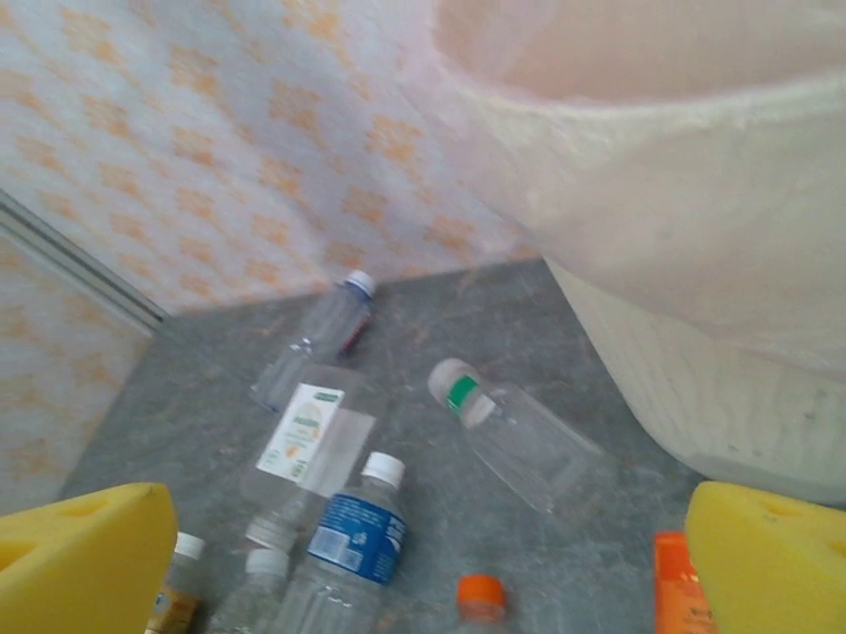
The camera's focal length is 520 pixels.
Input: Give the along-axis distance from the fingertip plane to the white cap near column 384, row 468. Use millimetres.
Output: 246 millimetres.
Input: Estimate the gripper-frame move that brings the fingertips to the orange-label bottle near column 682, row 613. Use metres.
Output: Right: 0.126 metres / down: 0.174 metres / forward: 0.095 metres.
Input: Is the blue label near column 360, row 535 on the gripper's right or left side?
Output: Left.
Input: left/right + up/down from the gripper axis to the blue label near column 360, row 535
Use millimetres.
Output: Left: 49 millimetres / down: 230 millimetres.
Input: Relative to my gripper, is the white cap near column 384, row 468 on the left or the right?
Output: Left.
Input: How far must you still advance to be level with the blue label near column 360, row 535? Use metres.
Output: 0.191 metres.
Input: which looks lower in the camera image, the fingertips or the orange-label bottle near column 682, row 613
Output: The orange-label bottle near column 682, row 613.
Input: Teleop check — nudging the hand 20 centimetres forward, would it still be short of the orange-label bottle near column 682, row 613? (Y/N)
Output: N.
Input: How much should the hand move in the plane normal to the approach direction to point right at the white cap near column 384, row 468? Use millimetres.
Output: Left: 36 millimetres / down: 218 millimetres.
